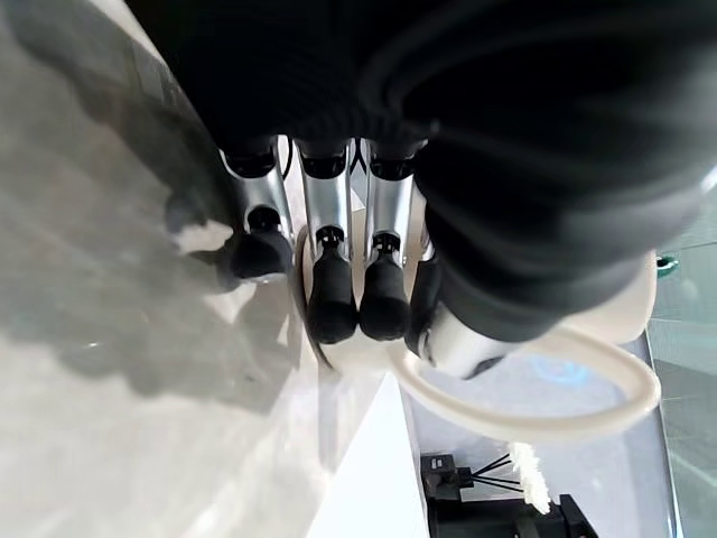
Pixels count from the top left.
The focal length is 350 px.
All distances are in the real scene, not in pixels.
<question>What is the Euclidean distance between the point at column 610, row 318 and the point at column 674, row 220?</question>
<answer>0.128 m</answer>
<question>How far from the camera would you say the point at column 133, row 464 is?</question>
<answer>0.069 m</answer>
<question>dist the point at column 75, row 466 to the point at column 199, row 158?</question>
<answer>0.081 m</answer>
<question>Depth order question: does the point at column 348, row 291 come after the point at column 674, row 220 going away from the camera? Reply YES or NO.</question>
<answer>YES</answer>
<question>How much more distant from the viewpoint is the point at column 341, row 243 than the point at column 199, row 158?</question>
<answer>0.040 m</answer>
<question>Please report the distance between the lens and the point at column 610, row 318.</question>
<answer>0.166 m</answer>
<question>Find the distance between the point at column 348, row 291 and the point at column 133, row 464.</question>
<answer>0.079 m</answer>
<question>How far away from the viewer does the point at column 75, row 466 sit?</question>
<answer>0.058 m</answer>
